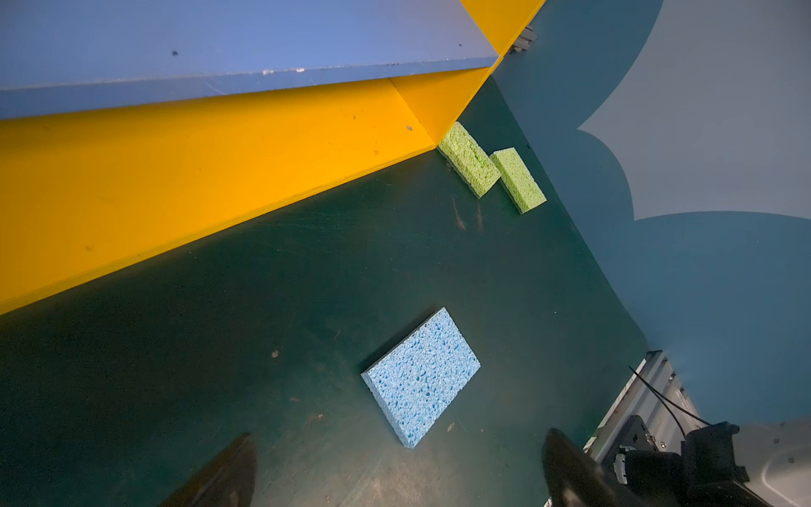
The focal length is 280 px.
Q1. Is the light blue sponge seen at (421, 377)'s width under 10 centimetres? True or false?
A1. true

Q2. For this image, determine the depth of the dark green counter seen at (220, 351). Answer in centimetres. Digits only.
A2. 22.3

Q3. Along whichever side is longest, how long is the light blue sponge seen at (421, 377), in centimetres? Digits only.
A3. 11.8

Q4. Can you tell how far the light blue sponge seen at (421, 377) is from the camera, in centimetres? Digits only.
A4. 28.1

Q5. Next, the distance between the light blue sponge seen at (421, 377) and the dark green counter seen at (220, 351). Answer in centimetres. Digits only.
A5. 17.6

